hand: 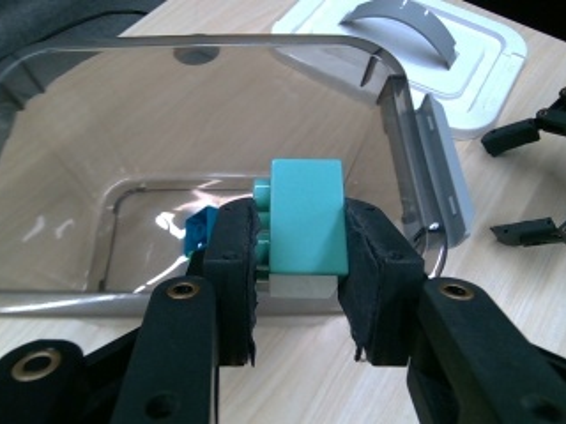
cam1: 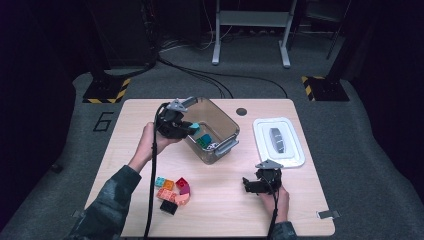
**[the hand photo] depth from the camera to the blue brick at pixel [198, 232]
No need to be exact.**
28 centimetres

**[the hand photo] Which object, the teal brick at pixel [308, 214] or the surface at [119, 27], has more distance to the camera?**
the surface at [119, 27]

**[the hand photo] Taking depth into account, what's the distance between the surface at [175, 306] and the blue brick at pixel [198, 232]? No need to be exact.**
22 centimetres

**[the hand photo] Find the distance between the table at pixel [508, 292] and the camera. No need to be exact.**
30 centimetres

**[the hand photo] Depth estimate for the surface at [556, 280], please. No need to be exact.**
30 centimetres

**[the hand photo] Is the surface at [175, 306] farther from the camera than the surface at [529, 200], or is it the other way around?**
the surface at [529, 200]

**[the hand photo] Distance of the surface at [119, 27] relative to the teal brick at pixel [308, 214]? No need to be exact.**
153 centimetres

